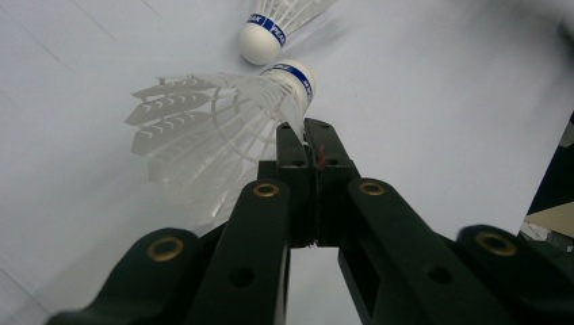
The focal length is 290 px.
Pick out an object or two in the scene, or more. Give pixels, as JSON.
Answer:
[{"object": "white shuttlecock", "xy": [224, 129]}]

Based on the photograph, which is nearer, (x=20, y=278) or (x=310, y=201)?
(x=310, y=201)

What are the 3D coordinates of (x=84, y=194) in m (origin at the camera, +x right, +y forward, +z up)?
(-0.100, 0.143, -0.015)

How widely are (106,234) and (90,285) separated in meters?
0.023

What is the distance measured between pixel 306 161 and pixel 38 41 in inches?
6.67

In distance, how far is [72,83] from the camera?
0.513ft

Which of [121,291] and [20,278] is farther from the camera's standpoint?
[20,278]

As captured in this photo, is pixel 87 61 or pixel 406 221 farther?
pixel 87 61

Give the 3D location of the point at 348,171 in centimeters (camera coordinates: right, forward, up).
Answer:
(1.8, 8.8, -0.2)

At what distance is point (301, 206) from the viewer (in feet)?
0.273

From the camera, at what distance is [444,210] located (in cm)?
19.4

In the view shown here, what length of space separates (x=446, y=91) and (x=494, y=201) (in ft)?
0.286

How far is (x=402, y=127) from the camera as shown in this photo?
0.204 m

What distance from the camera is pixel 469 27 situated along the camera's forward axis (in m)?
0.249

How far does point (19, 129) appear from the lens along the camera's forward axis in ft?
0.472

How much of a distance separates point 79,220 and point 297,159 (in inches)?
4.63

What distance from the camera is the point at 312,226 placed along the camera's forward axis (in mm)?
83

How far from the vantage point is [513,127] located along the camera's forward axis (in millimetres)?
231
